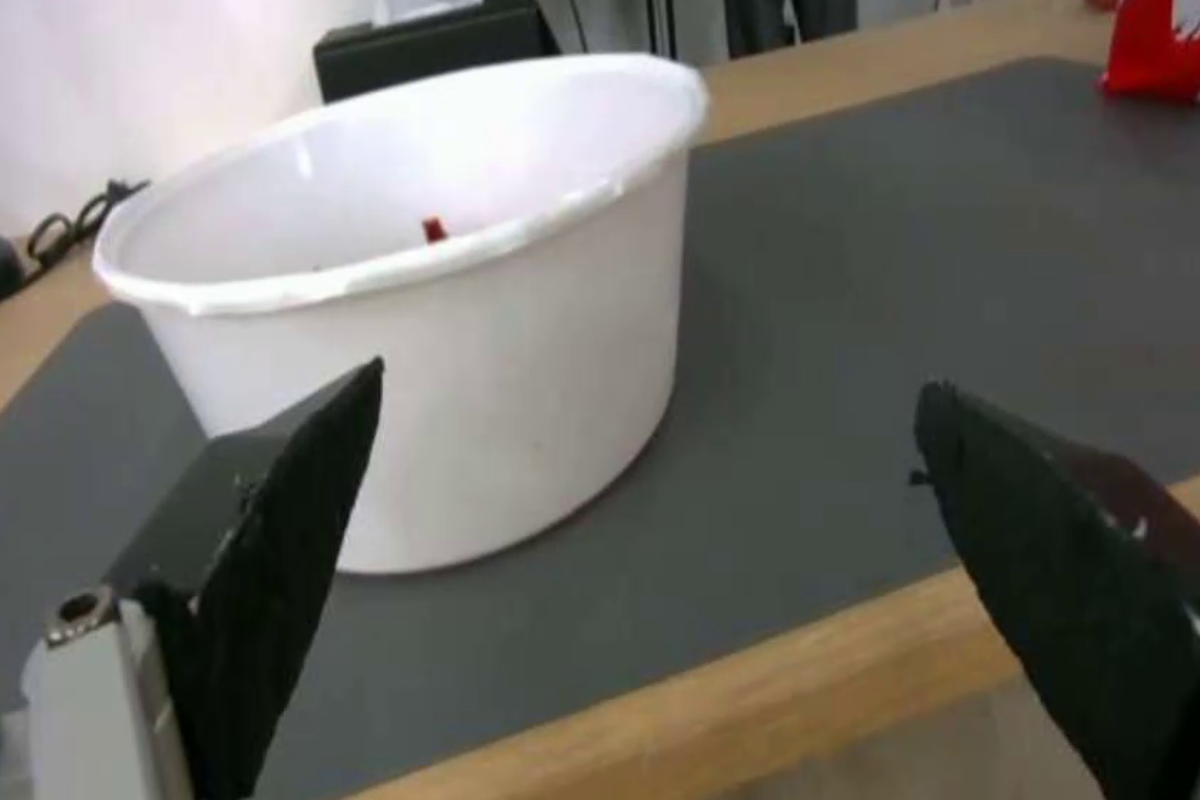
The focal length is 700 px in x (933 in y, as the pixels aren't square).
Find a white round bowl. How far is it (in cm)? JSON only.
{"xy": [544, 384], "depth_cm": 20.9}
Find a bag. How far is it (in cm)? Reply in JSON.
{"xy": [1197, 23], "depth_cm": 42.7}
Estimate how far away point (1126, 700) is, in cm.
7.8
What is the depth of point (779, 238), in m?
0.39
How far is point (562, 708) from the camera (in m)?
0.19
